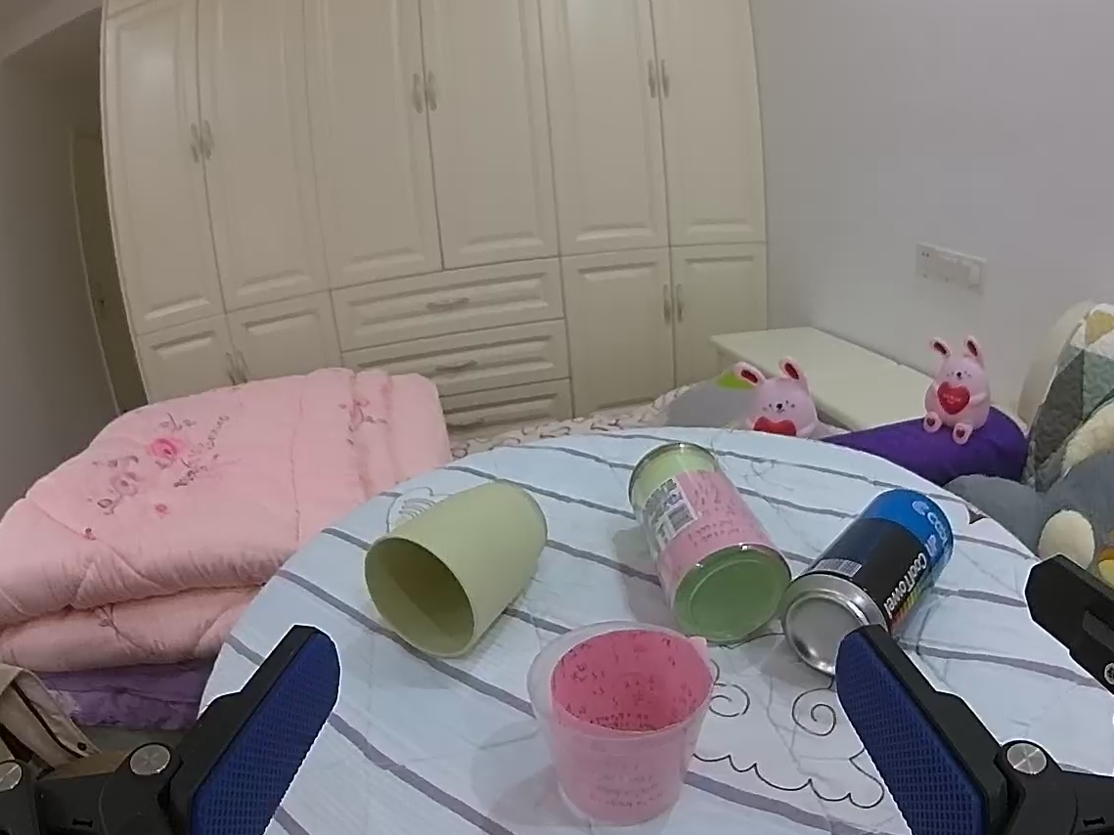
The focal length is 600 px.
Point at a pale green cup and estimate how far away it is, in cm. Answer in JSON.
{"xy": [490, 530], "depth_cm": 33.5}
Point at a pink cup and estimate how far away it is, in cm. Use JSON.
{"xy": [621, 698], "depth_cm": 24.4}
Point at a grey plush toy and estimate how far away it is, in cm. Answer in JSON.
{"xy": [1093, 507], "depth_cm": 59.9}
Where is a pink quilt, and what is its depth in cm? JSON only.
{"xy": [132, 556], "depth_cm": 69.7}
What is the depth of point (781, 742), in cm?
24.7
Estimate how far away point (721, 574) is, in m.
0.296
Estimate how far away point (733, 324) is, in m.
2.220
